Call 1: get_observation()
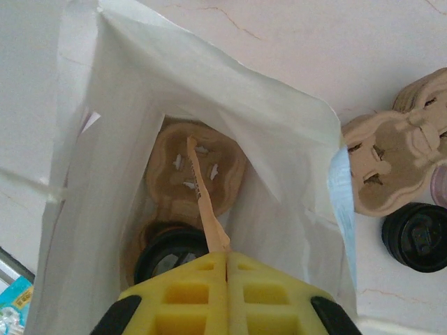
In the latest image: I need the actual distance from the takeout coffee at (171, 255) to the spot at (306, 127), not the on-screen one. The distance from the takeout coffee at (171, 255) to the spot at (306, 127) is 19.0 cm.
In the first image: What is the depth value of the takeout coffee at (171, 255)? The depth at the takeout coffee at (171, 255) is 25.3 cm.
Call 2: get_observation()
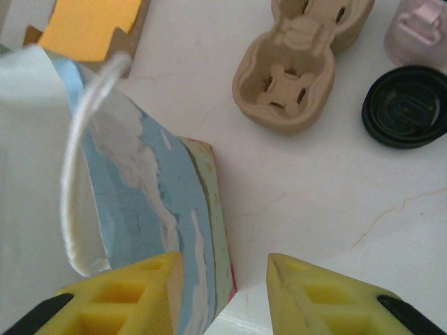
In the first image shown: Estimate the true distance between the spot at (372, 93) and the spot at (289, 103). From the spot at (372, 93) to the spot at (289, 103) it is 34.0 cm.
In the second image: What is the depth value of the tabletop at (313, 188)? The tabletop at (313, 188) sits 35.5 cm from the camera.
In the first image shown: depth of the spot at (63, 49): The depth of the spot at (63, 49) is 9.2 cm.
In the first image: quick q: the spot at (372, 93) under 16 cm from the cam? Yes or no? no
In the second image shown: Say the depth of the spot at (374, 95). The depth of the spot at (374, 95) is 31.1 cm.
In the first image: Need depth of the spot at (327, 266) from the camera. In camera coordinates, the spot at (327, 266) has a depth of 12.9 cm.
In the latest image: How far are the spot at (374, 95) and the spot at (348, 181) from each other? Measured in 3D, the distance from the spot at (374, 95) to the spot at (348, 181) is 10.7 cm.
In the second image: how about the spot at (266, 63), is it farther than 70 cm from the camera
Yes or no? no
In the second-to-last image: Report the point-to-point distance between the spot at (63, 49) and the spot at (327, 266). The 3D distance between the spot at (63, 49) and the spot at (327, 266) comes to 14.0 cm.
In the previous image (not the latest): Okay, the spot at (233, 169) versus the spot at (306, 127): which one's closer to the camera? Comparing how far the spot at (233, 169) and the spot at (306, 127) are from the camera, the nearer is the spot at (306, 127).
